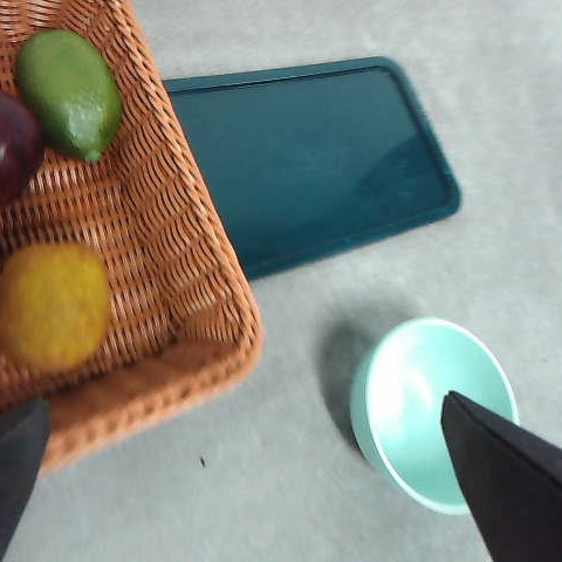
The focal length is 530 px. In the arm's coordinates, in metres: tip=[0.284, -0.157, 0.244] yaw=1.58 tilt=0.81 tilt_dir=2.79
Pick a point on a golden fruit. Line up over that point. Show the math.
Golden fruit: at (53, 306)
Spot straight below the gripper: (123, 465)
Gap right in the picture ≈ -0.050 m
Gap up in the picture ≈ 0.072 m
Picture right, in the arm's axes = (cos(yaw), sin(yaw)) = (cos(1.58), sin(1.58)) = (-0.009, 1.000)
Picture up, in the arm's axes = (-sin(yaw), cos(yaw)) = (-1.000, -0.009)
Move = gap right × picture right + gap up × picture up = -0.050 × (-0.009, 1.000) + 0.072 × (-1.000, -0.009) = (-0.072, -0.051) m
Target = tip + move = (0.284, -0.157) + (-0.072, -0.051) = (0.212, -0.208) m
Length of the move = √((-0.072)² + (-0.051)²) = 0.088 m
Already lined up (within 0.02 m)? 0.088 ≥ 0.02, so no
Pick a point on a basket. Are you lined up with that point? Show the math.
Basket: at (182, 252)
Spot straight below the gripper: (123, 465)
Gap right in the picture ≈ 0.019 m
Gap up in the picture ≈ 0.122 m
Picture right, in the arm's axes = (cos(yaw), sin(yaw)) = (cos(1.58), sin(1.58)) = (-0.009, 1.000)
Picture up, in the arm's axes = (-sin(yaw), cos(yaw)) = (-1.000, -0.009)
Move = gap right × picture right + gap up × picture up = 0.019 × (-0.009, 1.000) + 0.122 × (-1.000, -0.009) = (-0.122, 0.018) m
Target = tip + move = (0.284, -0.157) + (-0.122, 0.018) = (0.162, -0.139) m
Length of the move = √((-0.122)² + 0.018²) = 0.123 m
Lined up (within 0.02 m)? 0.123 ≥ 0.02, so no
